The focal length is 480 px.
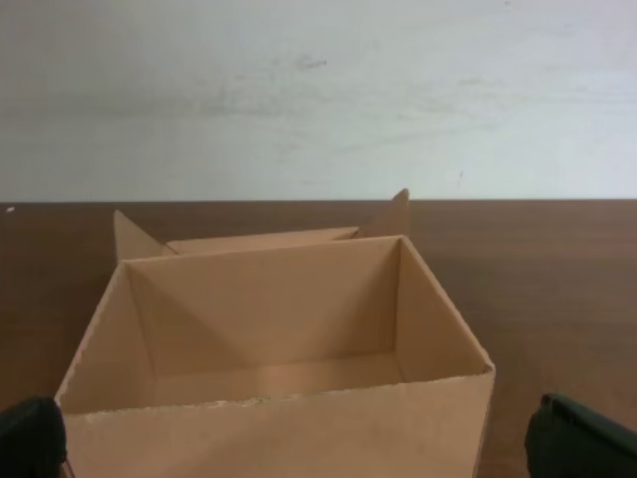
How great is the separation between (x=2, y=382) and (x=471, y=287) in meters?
0.399

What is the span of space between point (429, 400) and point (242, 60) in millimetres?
470

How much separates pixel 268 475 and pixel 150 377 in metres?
0.158

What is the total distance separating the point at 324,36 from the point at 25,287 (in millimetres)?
417

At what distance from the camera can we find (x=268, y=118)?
59.6 centimetres

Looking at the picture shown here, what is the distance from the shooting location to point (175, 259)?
0.326 metres

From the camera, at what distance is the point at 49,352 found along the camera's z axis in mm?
382

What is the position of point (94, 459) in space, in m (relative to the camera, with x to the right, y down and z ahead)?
(-0.100, 0.098, 0.209)

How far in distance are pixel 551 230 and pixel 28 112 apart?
65.6cm

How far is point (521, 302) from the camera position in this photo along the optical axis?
0.426 meters

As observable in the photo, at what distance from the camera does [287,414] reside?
0.210 metres

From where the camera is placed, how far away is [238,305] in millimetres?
345

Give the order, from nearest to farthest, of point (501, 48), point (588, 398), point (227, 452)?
point (227, 452), point (588, 398), point (501, 48)

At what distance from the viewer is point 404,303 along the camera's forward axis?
0.340 metres

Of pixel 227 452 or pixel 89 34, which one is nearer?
pixel 227 452

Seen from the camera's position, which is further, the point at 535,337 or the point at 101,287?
the point at 101,287

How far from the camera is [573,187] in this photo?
61.2 cm

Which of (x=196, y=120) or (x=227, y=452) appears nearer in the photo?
(x=227, y=452)

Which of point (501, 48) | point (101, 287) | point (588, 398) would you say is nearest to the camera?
point (588, 398)

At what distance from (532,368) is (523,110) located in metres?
0.340

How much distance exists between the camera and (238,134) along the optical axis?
0.607 m

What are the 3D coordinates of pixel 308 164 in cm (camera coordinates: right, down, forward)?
(-1.3, -9.6, 62.1)

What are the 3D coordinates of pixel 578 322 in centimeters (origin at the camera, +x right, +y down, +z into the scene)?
(21.3, 6.9, 39.8)
